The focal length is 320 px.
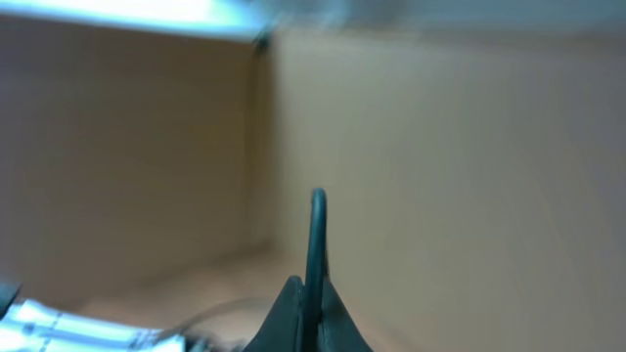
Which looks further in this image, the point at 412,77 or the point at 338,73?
the point at 338,73

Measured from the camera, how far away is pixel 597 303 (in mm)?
522

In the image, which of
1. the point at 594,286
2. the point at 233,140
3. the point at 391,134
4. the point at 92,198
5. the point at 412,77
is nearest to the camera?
the point at 594,286

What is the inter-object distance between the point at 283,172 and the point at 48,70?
0.70 meters

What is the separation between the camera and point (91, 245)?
0.87 m

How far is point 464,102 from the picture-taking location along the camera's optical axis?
0.64m

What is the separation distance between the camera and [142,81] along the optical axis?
2.742 feet

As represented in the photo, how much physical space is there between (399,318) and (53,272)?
930mm

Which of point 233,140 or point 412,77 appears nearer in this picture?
point 412,77

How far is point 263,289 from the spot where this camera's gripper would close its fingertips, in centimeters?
98.6

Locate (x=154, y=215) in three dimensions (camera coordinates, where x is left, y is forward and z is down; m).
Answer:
(0.472, 0.958, 0.123)

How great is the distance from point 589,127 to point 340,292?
77.1 cm

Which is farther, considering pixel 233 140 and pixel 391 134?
pixel 233 140

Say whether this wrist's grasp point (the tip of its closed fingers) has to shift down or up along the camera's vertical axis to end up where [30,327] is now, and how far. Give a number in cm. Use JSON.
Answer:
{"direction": "down", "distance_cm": 11.5}

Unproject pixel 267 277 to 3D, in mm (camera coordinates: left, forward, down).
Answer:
(143, 1074, 346)

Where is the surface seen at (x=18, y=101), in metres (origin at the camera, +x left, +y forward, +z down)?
(0.651, 0.702, -0.165)

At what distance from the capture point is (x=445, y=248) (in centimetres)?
71.7

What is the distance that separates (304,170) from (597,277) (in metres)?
0.75

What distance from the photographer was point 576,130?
50.9 cm

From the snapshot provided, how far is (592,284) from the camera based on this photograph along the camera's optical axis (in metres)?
0.52

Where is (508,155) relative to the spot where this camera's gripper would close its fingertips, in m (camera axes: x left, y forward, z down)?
(-0.372, 0.495, -0.071)

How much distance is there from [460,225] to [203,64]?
2.633 feet

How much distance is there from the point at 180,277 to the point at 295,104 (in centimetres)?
67.5

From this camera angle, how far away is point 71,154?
2.585 feet

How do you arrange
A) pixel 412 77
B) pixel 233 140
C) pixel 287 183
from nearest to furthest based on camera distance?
pixel 412 77, pixel 233 140, pixel 287 183

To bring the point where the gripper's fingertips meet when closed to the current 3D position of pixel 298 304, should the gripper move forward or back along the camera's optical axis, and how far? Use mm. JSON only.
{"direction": "back", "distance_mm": 22}

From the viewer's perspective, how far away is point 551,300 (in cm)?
57.2
